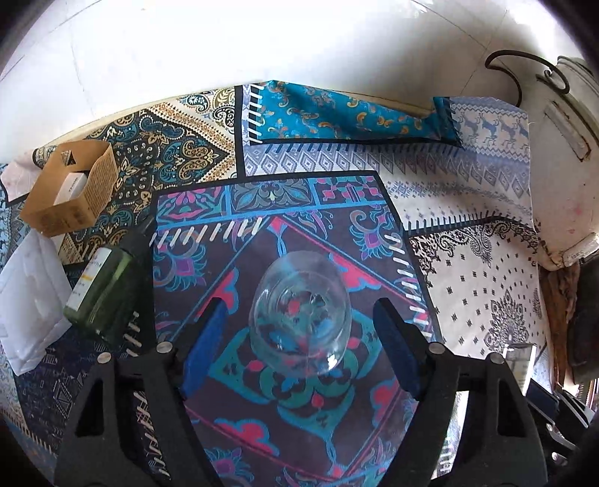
I'm trying to tell which is farther from the camera, the surface at (187,323) or the surface at (187,191).
The surface at (187,191)

Need to know the nearer one: the surface at (397,401) or the surface at (288,64).
The surface at (397,401)

Give the depth of the surface at (188,345) relative to the camera.
0.07 m

From where this photo was taken, how far away is the surface at (276,310)?
0.13 m

Does the surface at (473,130) sit beyond the 0.08 m mark from the camera? Return a boolean.
True

How far from the surface at (276,310) is the surface at (288,64)?
0.20 m

